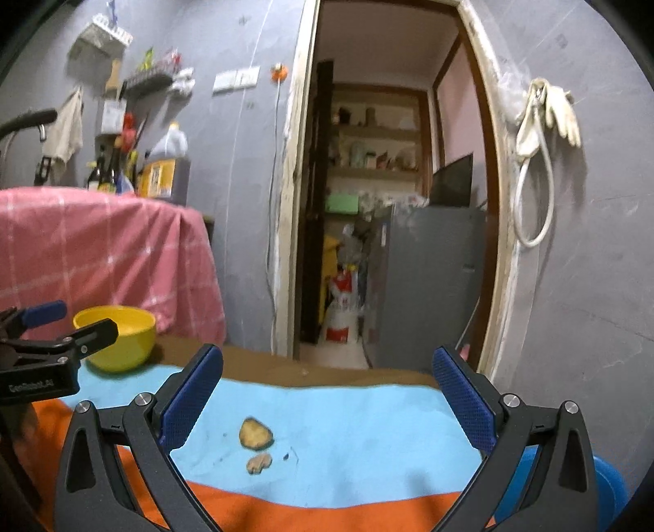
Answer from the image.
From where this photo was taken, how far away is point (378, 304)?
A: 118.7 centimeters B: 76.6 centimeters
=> A
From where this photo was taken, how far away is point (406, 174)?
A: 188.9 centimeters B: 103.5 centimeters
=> A
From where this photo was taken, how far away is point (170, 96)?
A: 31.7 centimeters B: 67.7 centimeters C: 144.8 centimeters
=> B
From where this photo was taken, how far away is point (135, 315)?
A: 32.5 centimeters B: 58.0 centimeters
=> A
